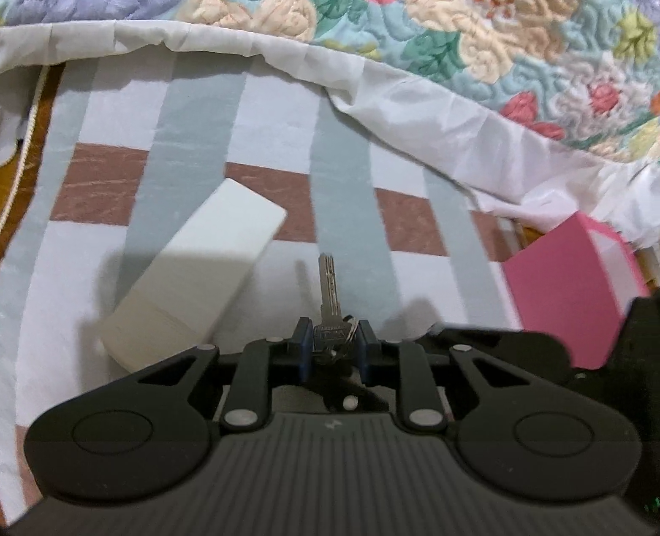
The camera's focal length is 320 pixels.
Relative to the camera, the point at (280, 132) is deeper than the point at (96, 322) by 11 centimeters.
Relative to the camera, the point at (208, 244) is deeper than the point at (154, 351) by 4 centimeters.
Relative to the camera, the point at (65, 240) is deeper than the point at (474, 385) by 8 centimeters.
